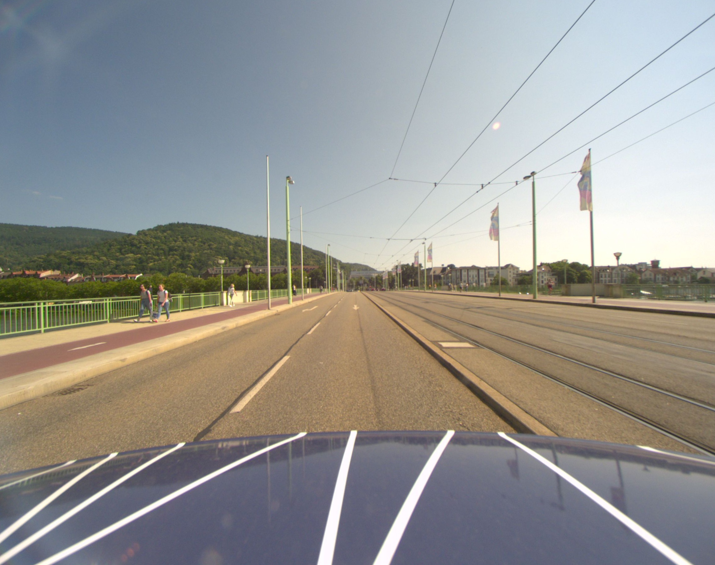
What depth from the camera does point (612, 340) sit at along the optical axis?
762cm

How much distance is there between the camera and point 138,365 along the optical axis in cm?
634

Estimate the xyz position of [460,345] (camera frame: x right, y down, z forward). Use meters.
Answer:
(2.62, 1.61, 7.35)

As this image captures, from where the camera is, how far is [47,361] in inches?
245

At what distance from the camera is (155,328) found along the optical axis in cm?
1112

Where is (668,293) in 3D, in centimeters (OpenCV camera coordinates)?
(1982, 68, 1856)

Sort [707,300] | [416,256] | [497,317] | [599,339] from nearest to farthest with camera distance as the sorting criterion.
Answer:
1. [599,339]
2. [497,317]
3. [707,300]
4. [416,256]

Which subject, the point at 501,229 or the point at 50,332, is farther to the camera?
the point at 501,229

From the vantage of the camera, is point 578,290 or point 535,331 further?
point 578,290

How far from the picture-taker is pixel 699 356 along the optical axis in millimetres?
5932

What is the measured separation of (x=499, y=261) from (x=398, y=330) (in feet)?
81.1

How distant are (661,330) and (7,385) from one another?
16.5 metres

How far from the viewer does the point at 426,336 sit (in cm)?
857

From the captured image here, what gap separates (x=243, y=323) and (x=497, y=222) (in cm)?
2790

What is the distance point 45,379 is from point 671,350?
41.5ft

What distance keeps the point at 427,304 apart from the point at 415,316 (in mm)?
7554

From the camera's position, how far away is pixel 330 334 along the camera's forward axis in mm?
9791

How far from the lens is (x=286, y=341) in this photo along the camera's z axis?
350 inches

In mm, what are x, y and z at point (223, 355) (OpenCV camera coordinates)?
(-3462, 1883, 7336)

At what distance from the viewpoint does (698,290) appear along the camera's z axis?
1695 centimetres

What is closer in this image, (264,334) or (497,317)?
(264,334)

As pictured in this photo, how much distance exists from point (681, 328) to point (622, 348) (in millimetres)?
6003

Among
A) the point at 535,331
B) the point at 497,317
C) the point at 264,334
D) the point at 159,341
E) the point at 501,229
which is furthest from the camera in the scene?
the point at 501,229
